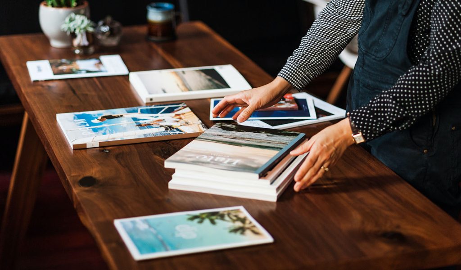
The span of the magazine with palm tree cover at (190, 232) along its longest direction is 0.26 m.
